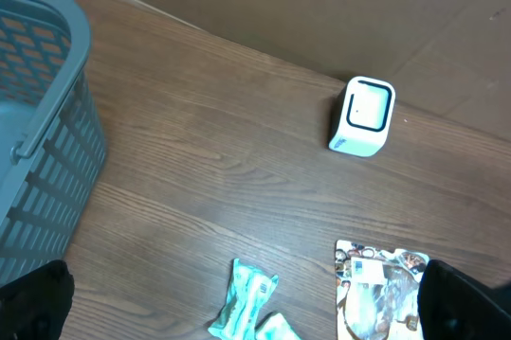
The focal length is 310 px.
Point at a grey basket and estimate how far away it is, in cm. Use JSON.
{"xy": [20, 160], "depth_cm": 26.3}
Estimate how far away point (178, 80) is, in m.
0.612
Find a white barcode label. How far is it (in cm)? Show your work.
Pixel: (368, 268)
Opposite edges: (352, 269), (383, 273)
Span in the image = sqrt((383 - 352)**2 + (273 - 269)**2) = 31 px
Physical span ~ 5.6 cm
Distance from the camera = focal length * physical span / span in the image = 310 * 5.6 / 31 = 56.0 cm
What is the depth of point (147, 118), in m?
0.579
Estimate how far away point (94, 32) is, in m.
0.628
